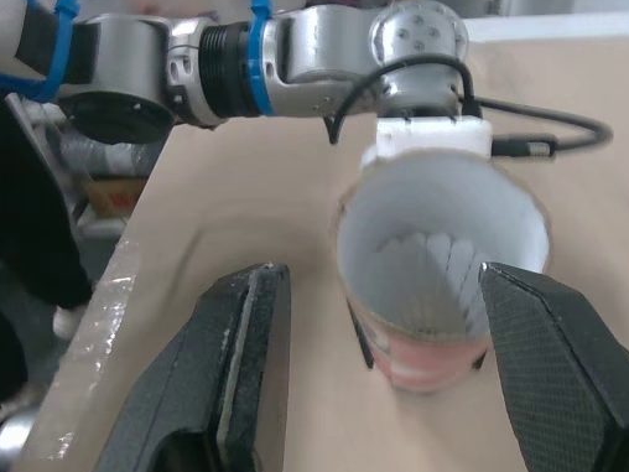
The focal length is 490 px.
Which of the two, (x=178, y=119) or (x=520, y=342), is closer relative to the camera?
(x=520, y=342)

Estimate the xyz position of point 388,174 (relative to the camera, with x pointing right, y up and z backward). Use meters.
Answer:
(0.028, 0.023, -0.183)

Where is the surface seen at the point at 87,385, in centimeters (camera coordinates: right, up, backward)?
(-13.2, -8.7, -28.8)

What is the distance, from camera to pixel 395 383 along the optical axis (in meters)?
0.260

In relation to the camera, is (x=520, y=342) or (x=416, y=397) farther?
(x=416, y=397)

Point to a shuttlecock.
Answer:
[436, 268]

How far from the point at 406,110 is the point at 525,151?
0.070 m

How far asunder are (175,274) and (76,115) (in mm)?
123

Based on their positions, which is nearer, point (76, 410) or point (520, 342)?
point (520, 342)

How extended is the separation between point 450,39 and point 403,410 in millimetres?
207

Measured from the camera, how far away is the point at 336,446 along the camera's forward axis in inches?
9.57

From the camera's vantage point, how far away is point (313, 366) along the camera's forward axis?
28.2cm

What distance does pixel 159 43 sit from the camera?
30.9 centimetres

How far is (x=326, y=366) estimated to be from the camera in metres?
0.281

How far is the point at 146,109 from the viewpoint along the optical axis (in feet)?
1.019

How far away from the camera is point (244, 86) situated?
29.8cm

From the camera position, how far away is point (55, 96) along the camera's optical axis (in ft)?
0.995

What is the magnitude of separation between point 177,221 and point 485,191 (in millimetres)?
284
